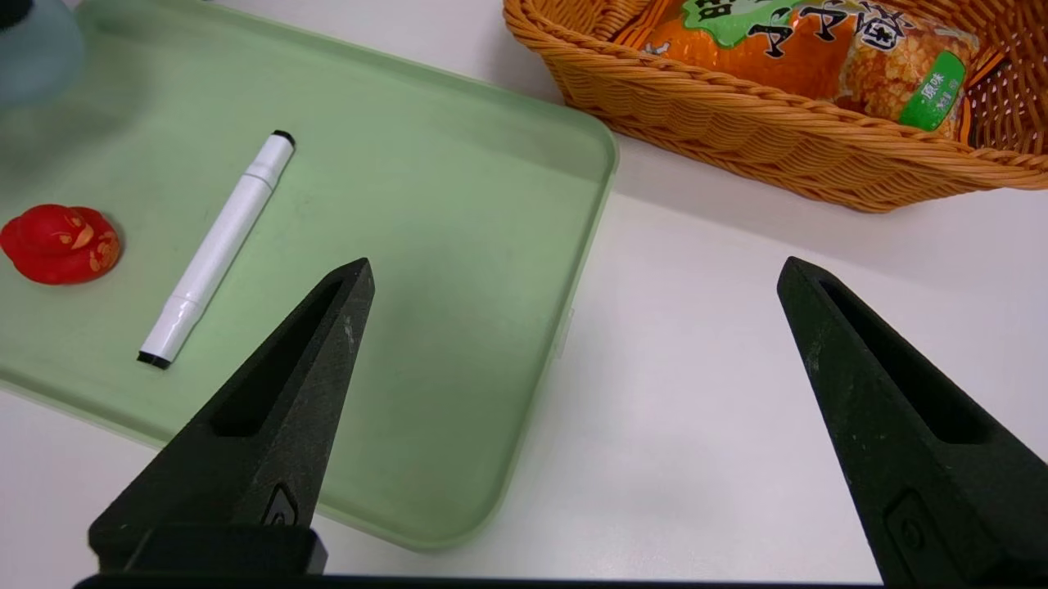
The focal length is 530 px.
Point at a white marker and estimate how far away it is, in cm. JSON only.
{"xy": [216, 252], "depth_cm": 28.6}
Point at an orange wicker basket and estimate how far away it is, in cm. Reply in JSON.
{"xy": [853, 160], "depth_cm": 27.9}
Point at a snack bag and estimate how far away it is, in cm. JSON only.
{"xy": [860, 56], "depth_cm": 27.7}
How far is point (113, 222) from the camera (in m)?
0.306
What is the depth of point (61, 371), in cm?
27.0
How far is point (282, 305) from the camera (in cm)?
29.0
